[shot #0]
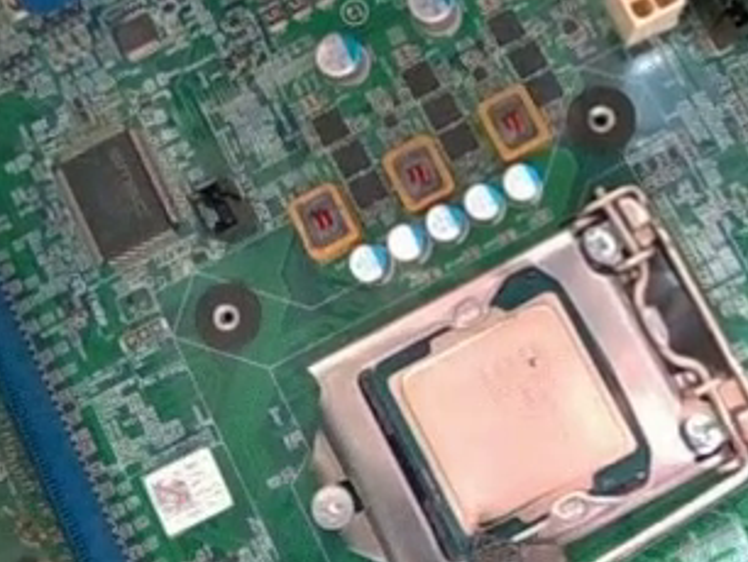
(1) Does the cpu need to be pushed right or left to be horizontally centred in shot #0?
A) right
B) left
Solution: B
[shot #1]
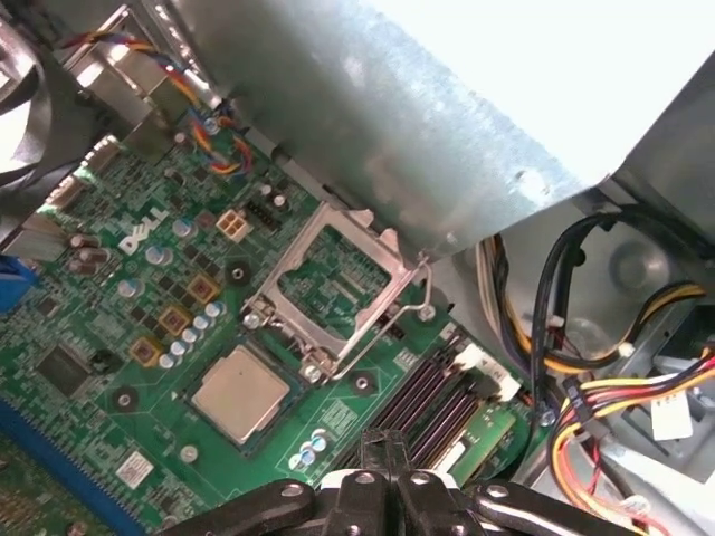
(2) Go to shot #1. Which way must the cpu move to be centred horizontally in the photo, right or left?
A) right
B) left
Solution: A
